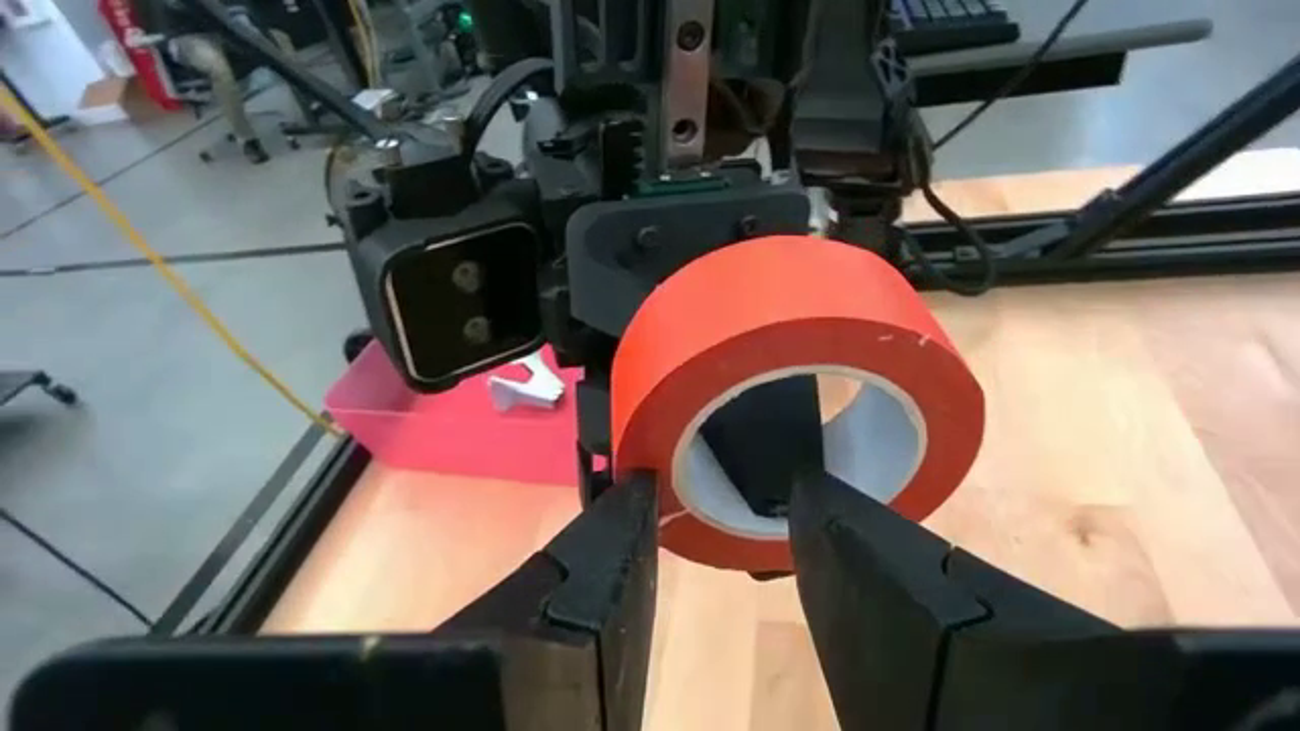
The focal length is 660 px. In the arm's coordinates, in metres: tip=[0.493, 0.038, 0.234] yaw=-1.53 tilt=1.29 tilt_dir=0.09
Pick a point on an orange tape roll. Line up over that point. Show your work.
Orange tape roll: at (793, 305)
Where the gripper would land: (725, 530)
Offset right in the picture: about 0.016 m
Offset up in the picture: about 0.009 m
Picture right, in the arm's axes = (cos(yaw), sin(yaw)) = (cos(-1.53), sin(-1.53)) = (0.041, -0.999)
Picture up, in the arm's axes = (-sin(yaw), cos(yaw)) = (0.999, 0.041)
Move = offset right * picture right + offset up * picture up = 0.016 * (0.041, -0.999) + 0.009 * (0.999, 0.041) = (0.010, -0.016) m
New position = tip + move = (0.493, 0.038) + (0.010, -0.016) = (0.503, 0.022) m
Length of the move = sqrt(0.010^2 + (-0.016)^2) = 0.019 m
Lined up already (within 0.02 m)? 0.019 < 0.02, so yes
